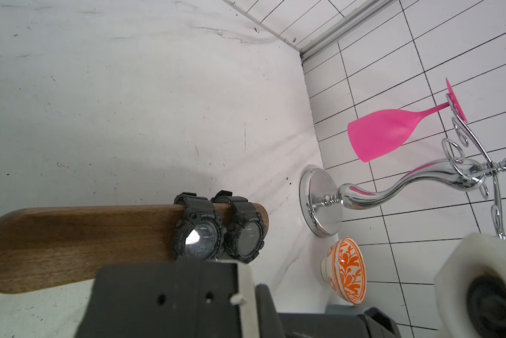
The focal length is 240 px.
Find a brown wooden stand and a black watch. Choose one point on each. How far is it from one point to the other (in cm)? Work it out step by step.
Brown wooden stand: pixel (43, 247), depth ≈ 16.0 cm
Black watch: pixel (243, 242), depth ≈ 26.1 cm
Offset across the image ≈ 13.4 cm
Depth offset = 26.1 − 16.0 = 10.1 cm
Distance = √(offset across the image² + depth offset²) = √(13.4² + 10.1²) = 16.8 cm
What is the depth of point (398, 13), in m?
0.600
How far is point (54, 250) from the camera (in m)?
0.164
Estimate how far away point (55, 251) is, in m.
0.164
